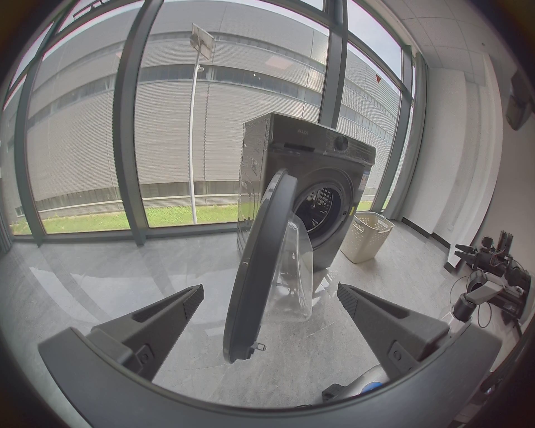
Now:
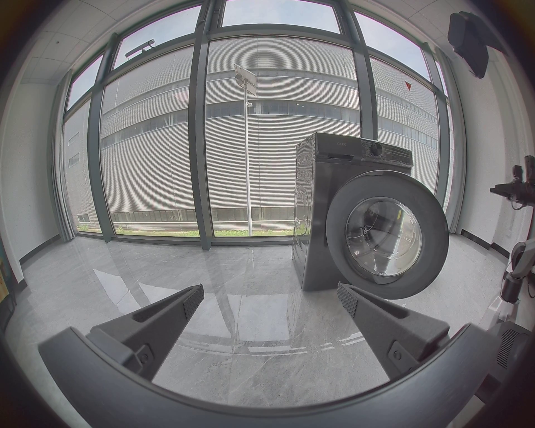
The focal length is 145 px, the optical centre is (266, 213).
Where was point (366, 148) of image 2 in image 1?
[331, 141]
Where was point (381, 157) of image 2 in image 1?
[345, 152]
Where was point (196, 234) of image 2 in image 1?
[128, 226]
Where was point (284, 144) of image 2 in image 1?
[234, 116]
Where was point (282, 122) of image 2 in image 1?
[232, 92]
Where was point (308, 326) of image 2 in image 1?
[260, 328]
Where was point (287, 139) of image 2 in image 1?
[237, 111]
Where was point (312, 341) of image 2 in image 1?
[266, 343]
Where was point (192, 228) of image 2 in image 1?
[123, 220]
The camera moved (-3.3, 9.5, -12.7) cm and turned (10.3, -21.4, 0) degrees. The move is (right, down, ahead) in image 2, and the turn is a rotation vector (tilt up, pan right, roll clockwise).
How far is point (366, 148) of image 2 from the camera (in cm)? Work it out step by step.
Same point in image 1: (331, 141)
Lens distortion: too large to triangulate
Depth ≈ 52.8 cm
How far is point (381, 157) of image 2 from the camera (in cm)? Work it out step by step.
Same point in image 1: (345, 152)
Lens distortion: too large to triangulate
Depth ≈ 53.3 cm
